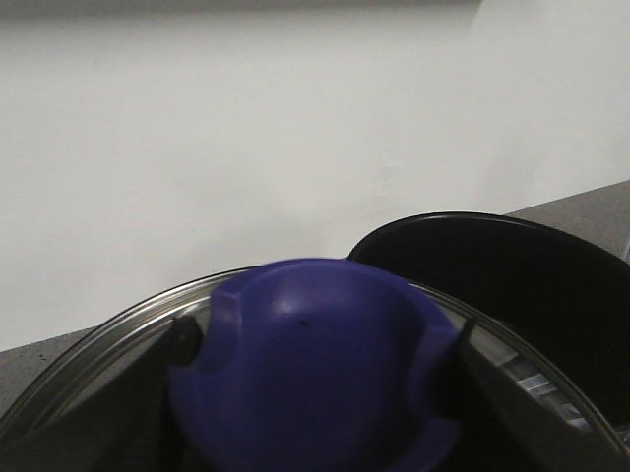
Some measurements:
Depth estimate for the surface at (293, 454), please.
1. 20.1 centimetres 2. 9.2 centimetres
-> 2. 9.2 centimetres
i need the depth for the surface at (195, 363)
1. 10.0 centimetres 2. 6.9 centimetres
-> 1. 10.0 centimetres
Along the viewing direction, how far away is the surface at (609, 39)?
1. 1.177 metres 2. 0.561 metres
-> 2. 0.561 metres
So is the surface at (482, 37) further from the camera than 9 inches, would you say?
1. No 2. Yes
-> 2. Yes
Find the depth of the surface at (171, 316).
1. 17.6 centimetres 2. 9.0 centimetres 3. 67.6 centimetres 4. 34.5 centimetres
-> 1. 17.6 centimetres
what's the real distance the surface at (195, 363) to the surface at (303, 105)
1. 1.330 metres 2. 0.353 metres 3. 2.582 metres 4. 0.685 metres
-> 2. 0.353 metres
